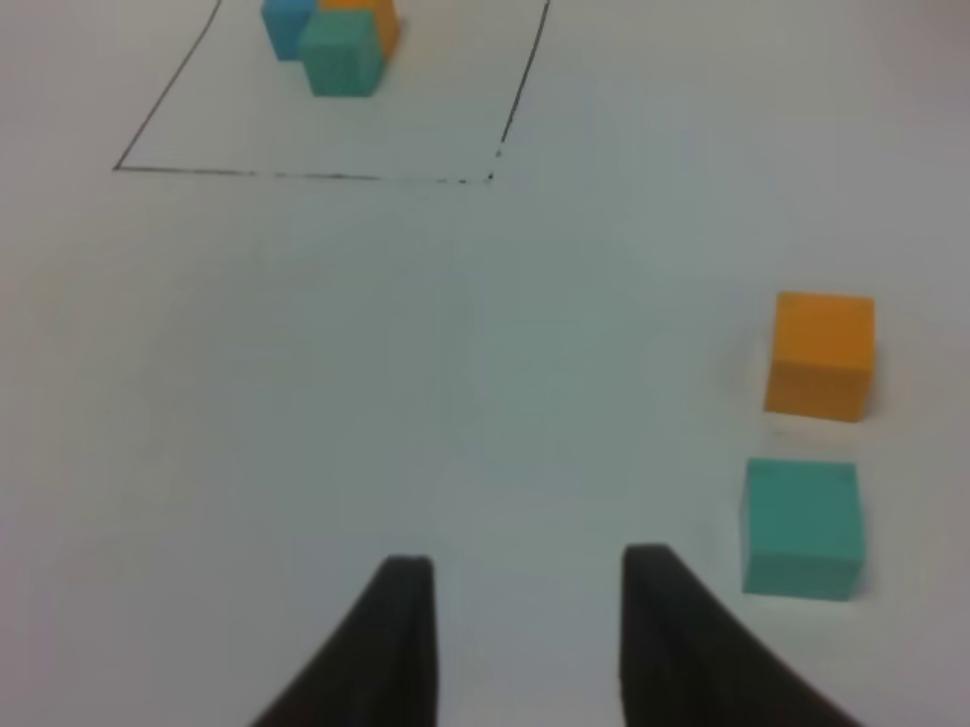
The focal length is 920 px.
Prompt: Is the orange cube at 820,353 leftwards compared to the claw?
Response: no

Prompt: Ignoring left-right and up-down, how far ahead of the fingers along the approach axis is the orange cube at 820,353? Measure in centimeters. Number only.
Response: 25.7

